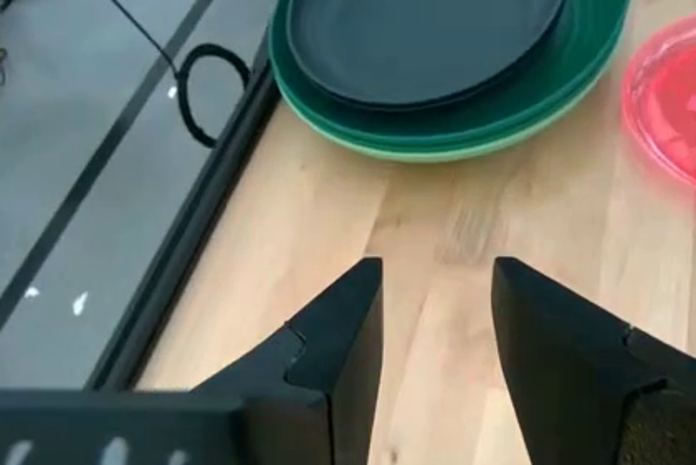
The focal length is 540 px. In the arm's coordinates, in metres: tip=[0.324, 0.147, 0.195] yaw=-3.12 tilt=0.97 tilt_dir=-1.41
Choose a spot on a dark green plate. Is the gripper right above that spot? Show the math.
Dark green plate: at (501, 110)
Where the gripper would land: (492, 459)
Gap right in the image ≈ 0.029 m
Gap up in the image ≈ 0.185 m
Image right, in the arm's axes = (cos(yaw), sin(yaw)) = (cos(-3.12), sin(-3.12)) = (-1.000, -0.022)
Image up, in the arm's axes = (-sin(yaw), cos(yaw)) = (0.022, -1.000)
Move = gap right × image right + gap up × image up = 0.029 × (-1.000, -0.022) + 0.185 × (0.022, -1.000) = (-0.025, -0.186) m
New position = tip + move = (0.324, 0.147) + (-0.025, -0.186) = (0.299, -0.039) m
Length of the move = √((-0.025)² + (-0.186)²) = 0.188 m
Lined up (within 0.02 m)? 0.188 ≥ 0.02, so no
